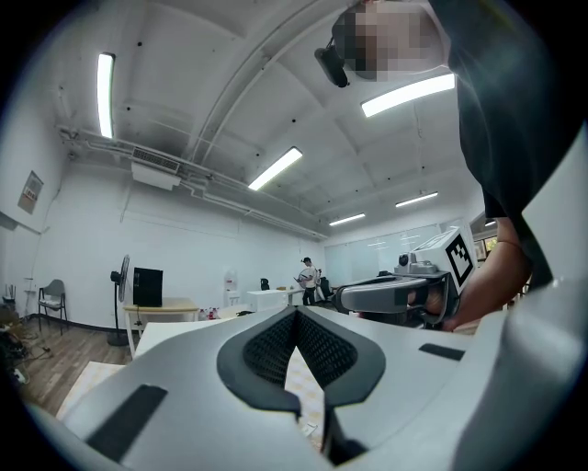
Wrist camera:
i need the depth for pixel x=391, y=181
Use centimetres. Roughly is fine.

335 centimetres

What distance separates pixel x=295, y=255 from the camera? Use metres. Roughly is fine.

4.60 metres

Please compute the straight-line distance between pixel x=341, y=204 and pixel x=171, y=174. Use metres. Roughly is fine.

4.49 metres

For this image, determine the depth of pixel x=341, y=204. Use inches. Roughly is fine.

172 inches

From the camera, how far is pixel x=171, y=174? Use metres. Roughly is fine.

1.83 metres

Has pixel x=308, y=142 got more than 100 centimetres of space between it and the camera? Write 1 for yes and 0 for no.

1

